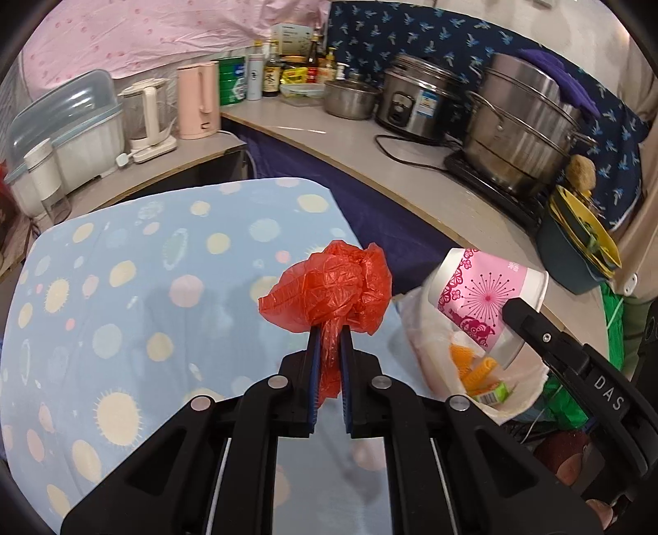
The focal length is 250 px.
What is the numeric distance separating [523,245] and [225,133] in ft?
2.84

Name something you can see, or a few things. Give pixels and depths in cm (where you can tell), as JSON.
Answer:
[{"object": "rice cooker", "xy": [415, 103], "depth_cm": 57.7}, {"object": "lidded plastic box", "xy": [66, 122]}, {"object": "crumpled red plastic bag", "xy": [333, 284], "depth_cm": 12.5}, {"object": "blue dotted tablecloth", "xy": [123, 288], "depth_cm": 25.3}, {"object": "pink kettle", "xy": [198, 103], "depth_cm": 54.5}, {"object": "counter", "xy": [370, 148], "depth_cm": 56.6}]

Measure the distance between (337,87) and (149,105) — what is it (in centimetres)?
54.6

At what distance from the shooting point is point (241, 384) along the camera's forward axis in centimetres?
22.4

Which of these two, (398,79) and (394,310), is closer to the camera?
(394,310)

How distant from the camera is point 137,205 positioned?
0.35 metres

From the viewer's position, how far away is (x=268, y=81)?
76.0 centimetres

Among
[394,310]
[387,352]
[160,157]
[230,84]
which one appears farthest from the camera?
[230,84]

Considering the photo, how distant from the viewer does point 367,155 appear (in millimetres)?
534

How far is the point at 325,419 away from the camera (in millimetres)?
217

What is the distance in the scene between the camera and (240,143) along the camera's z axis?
0.63 m

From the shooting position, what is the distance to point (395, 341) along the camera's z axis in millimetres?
292

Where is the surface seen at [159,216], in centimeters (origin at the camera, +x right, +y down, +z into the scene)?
(-28.1, -8.3, 34.2)

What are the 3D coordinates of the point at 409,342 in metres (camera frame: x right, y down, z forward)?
(0.099, 0.093, 0.294)

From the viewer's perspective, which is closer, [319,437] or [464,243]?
[319,437]

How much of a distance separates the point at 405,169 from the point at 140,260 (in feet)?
1.76

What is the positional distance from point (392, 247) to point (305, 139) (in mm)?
336

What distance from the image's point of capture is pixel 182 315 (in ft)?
0.84
